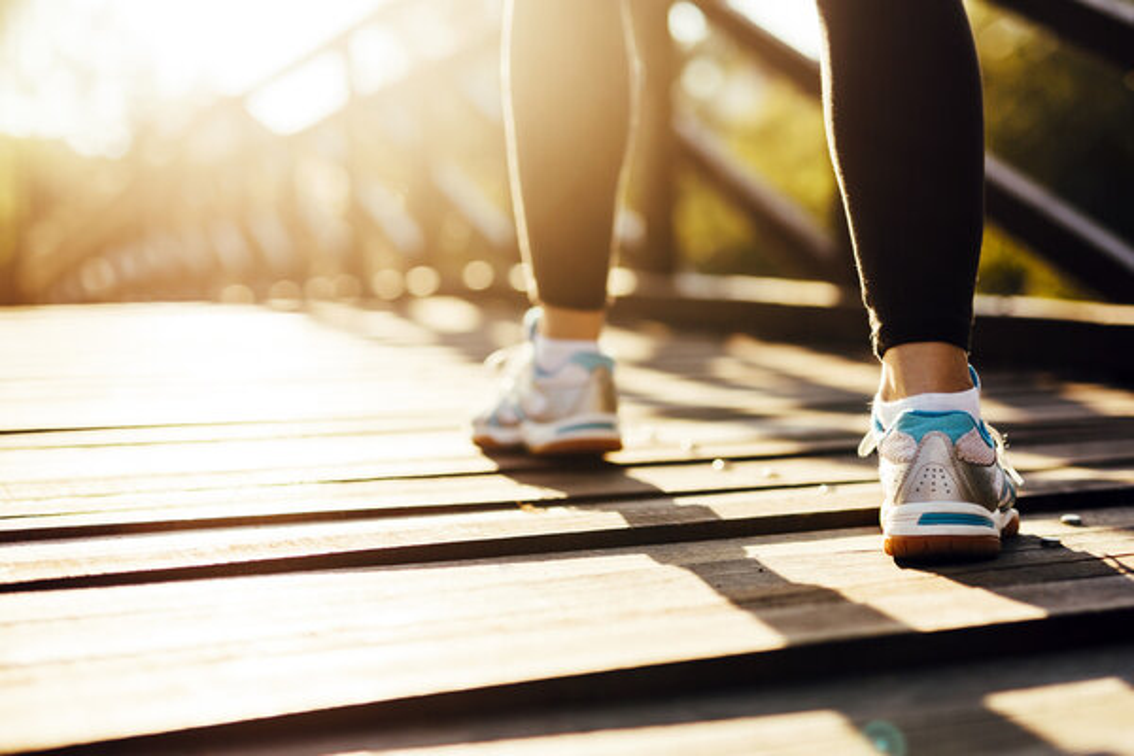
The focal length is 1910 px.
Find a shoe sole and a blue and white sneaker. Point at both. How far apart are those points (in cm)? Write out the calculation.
Shoe sole: at (556, 437), depth: about 154.9 cm
Blue and white sneaker: at (944, 484), depth: about 122.9 cm
Gap across the image: about 25.2 cm
Depth gap = 154.9 - 122.9 = 32.0 cm
Total distance = sqrt(gap across the image^2 + depth gap^2) = sqrt(25.2^2 + 32.0^2) = 40.7 cm
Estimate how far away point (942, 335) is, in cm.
123.9
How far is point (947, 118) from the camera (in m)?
1.25
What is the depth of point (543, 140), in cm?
157.1
